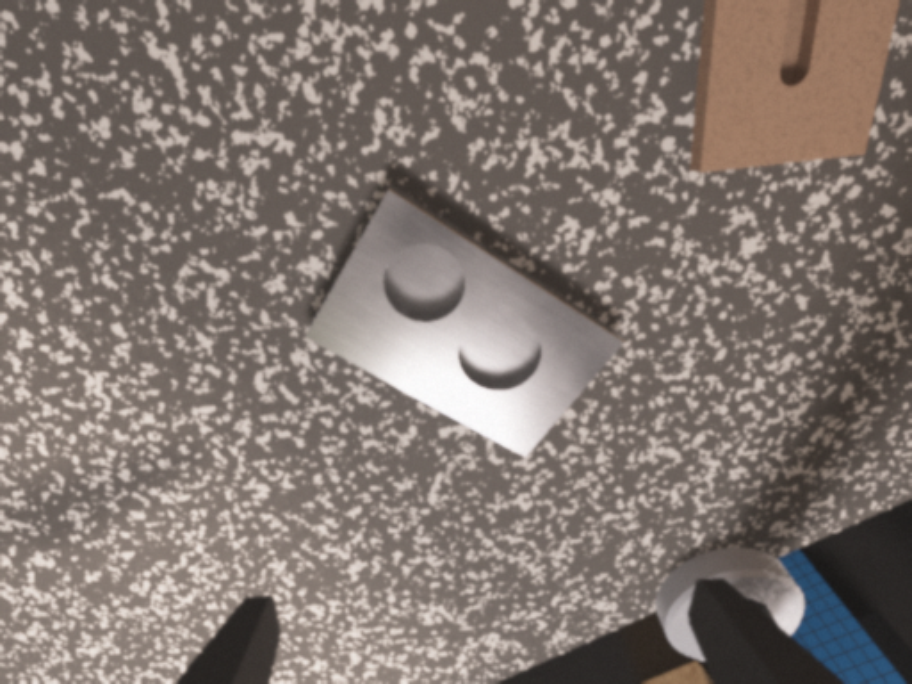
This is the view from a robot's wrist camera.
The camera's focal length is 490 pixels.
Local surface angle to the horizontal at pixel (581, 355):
0 degrees
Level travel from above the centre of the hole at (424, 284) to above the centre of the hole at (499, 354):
5.2 cm
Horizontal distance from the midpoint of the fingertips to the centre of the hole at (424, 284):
2.9 cm
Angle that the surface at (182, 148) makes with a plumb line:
90 degrees
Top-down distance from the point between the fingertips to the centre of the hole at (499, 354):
2.4 cm
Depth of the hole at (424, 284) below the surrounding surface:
1.0 cm
